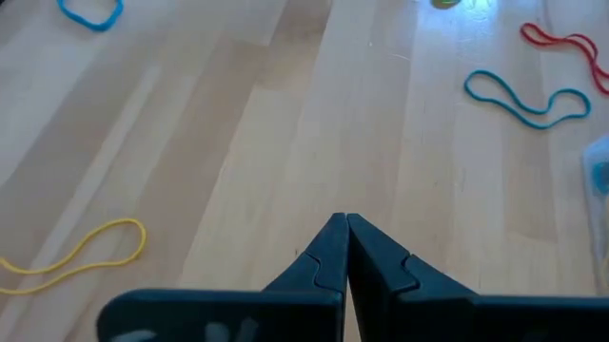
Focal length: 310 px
- Camera-wise, pixel <217, 69> or pixel <251, 195>, which is closer?
- Pixel <251, 195> is closer to the camera.
- Camera-wise, pixel <145, 207> or pixel <304, 271>, which is closer?
- Pixel <304, 271> is closer to the camera.
- Can you measure pixel <251, 195> to pixel <58, 289>? No need to be exact.
- 5 inches or so.
- Distance of pixel <145, 207> relative to pixel <304, 271>? No need to be exact.
- Roughly 8 inches in a straight line.
- What's the camera's distance to pixel <306, 222>? No need to be exact.
- About 9 inches.
- Are the camera and pixel <29, 258> separated by more than 4.3 inches?
- yes
- What's the depth of pixel <58, 289> in this frame? No need to be exact.
- Roughly 8 inches.
- I'd like to know the distance between pixel <306, 222> and pixel <217, 69>. No need to be exact.
- 6 inches or so.
